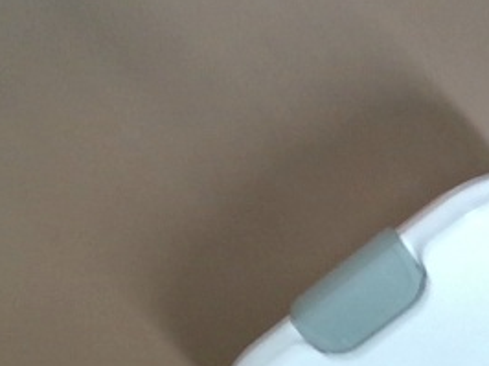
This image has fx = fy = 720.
(1) Which side of the grey clip would you tap to send it toward the middle of the picture, right or left?
Solution: right
(2) Which way should the camera pan to push the grey clip further from the centre of the view, right or left?
Solution: left
